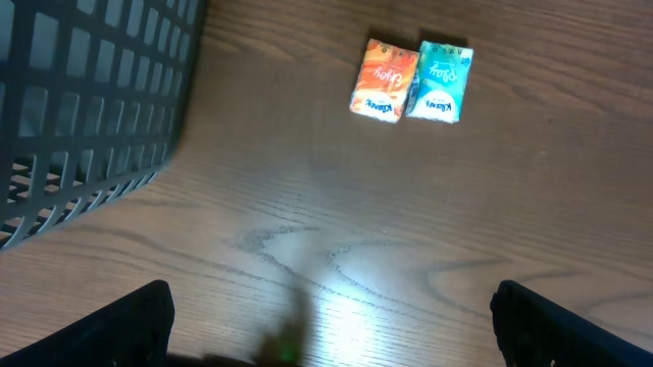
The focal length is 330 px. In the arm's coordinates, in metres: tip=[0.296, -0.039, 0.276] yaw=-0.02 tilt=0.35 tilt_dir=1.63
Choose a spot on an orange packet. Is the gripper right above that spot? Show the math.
Orange packet: at (389, 66)
Going straight down, the gripper lands at: (334, 186)
Error right in the picture ~ 0.053 m
Error up in the picture ~ 0.127 m
Picture right, in the arm's axes = (cos(yaw), sin(yaw)) = (cos(-0.02), sin(-0.02)) = (1.000, -0.020)
Picture up, in the arm's axes = (-sin(yaw), cos(yaw)) = (0.020, 1.000)
Move = error right * picture right + error up * picture up = 0.053 * (1.000, -0.020) + 0.127 * (0.020, 1.000) = (0.056, 0.126) m
Goal = tip + move = (0.296, -0.039) + (0.056, 0.126) = (0.352, 0.087) m
Distance to move = sqrt(0.056**2 + 0.126**2) = 0.138 m
Lined up (within 0.02 m)? 0.138 >= 0.02, so no
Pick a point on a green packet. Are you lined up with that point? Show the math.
Green packet: at (439, 85)
Going straight down, the gripper lands at: (334, 186)
Error right in the picture ~ 0.102 m
Error up in the picture ~ 0.108 m
Picture right, in the arm's axes = (cos(yaw), sin(yaw)) = (cos(-0.02), sin(-0.02)) = (1.000, -0.020)
Picture up, in the arm's axes = (-sin(yaw), cos(yaw)) = (0.020, 1.000)
Move = error right * picture right + error up * picture up = 0.102 * (1.000, -0.020) + 0.108 * (0.020, 1.000) = (0.104, 0.106) m
Goal = tip + move = (0.296, -0.039) + (0.104, 0.106) = (0.400, 0.067) m
Distance to move = sqrt(0.104**2 + 0.106**2) = 0.148 m
Lined up (within 0.02 m)? 0.148 >= 0.02, so no
